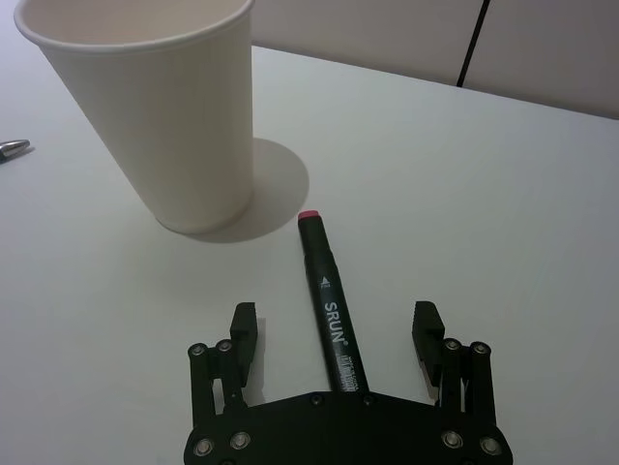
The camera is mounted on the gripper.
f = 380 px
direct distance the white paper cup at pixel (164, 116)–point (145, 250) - 3.6 inches
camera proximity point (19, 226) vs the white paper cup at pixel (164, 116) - The white paper cup at pixel (164, 116)
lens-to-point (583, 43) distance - 10.6 inches
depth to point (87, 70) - 5.1 inches
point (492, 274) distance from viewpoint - 8.1 inches
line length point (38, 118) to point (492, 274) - 13.2 inches
